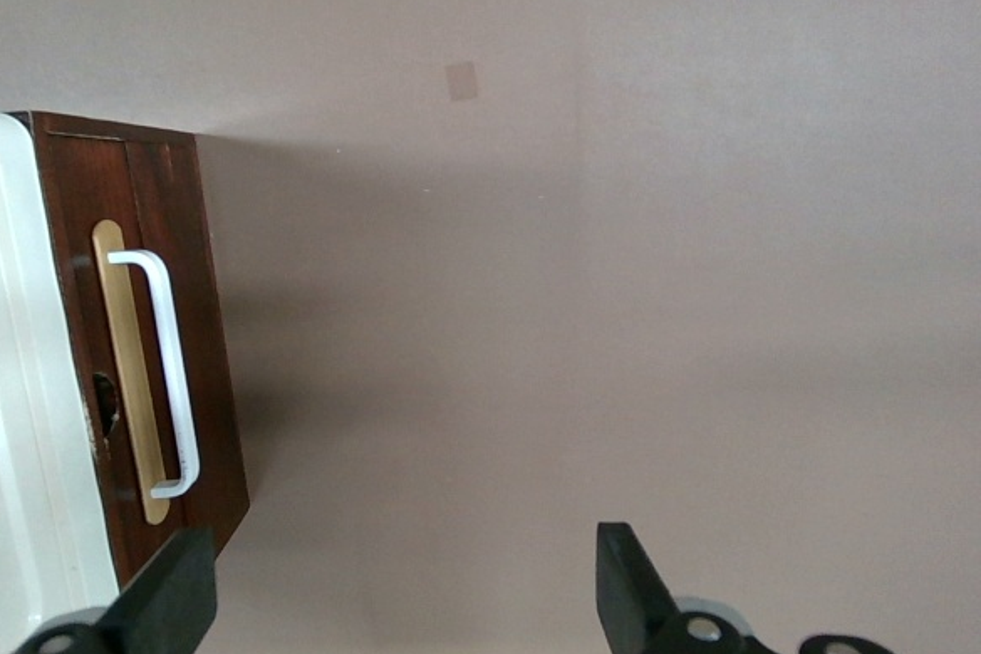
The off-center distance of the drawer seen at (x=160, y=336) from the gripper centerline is 18 centimeters to the left.
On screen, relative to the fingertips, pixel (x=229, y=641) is lower.
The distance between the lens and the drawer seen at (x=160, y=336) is 43 centimeters.
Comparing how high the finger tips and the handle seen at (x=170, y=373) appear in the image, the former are lower.
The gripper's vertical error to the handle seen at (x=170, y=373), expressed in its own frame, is 4 centimeters down.
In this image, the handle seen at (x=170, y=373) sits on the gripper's left.
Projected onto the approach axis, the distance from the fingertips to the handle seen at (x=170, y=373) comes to 27 centimeters.
